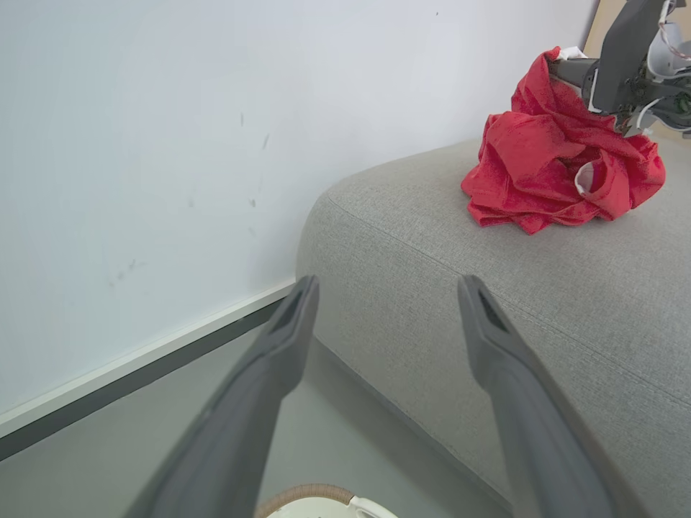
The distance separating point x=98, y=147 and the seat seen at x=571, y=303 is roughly 20 in.
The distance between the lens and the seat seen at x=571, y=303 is 12 in.
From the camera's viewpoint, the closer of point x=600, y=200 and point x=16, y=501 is point x=600, y=200.
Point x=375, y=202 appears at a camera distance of 17 in.
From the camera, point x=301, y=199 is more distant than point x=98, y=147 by 9 in.
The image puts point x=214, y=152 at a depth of 19 in.
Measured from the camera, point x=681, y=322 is 11 in away.
